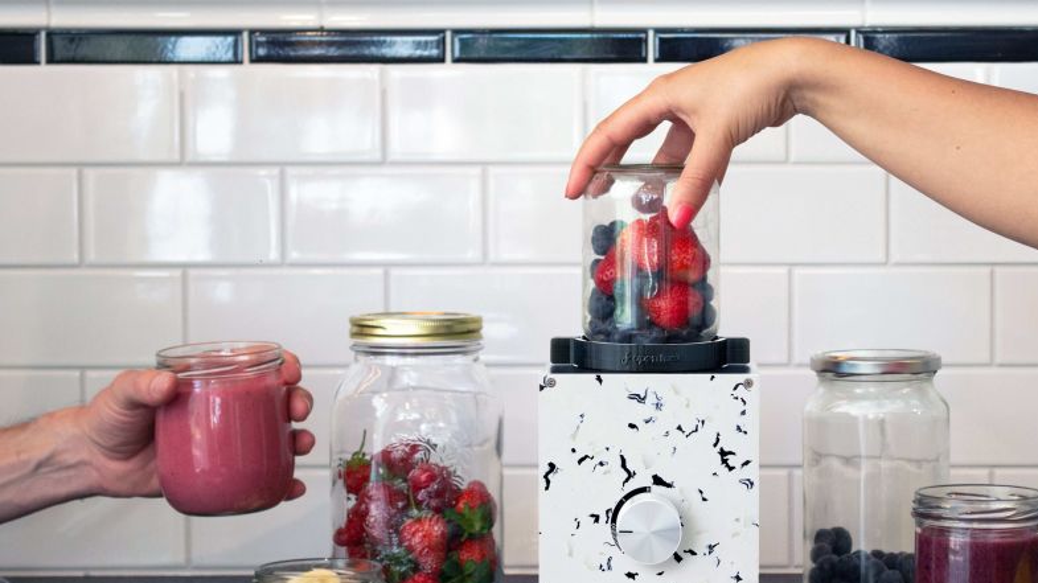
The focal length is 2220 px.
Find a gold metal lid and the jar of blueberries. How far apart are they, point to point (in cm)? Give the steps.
Gold metal lid: pixel (415, 328), depth: about 140.7 cm
Jar of blueberries: pixel (868, 489), depth: about 145.5 cm
Gap in the image plane: about 30.9 cm
Depth gap = 145.5 - 140.7 = 4.8 cm
Total distance = sqrt(gap in the image plane^2 + depth gap^2) = sqrt(30.9^2 + 4.8^2) = 31.3 cm
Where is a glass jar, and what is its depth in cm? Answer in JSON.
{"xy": [421, 471], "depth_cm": 140.4}
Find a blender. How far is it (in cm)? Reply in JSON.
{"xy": [649, 451], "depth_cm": 130.5}
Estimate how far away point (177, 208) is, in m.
1.677
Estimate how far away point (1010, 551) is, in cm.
129.0
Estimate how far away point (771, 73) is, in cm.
131.1
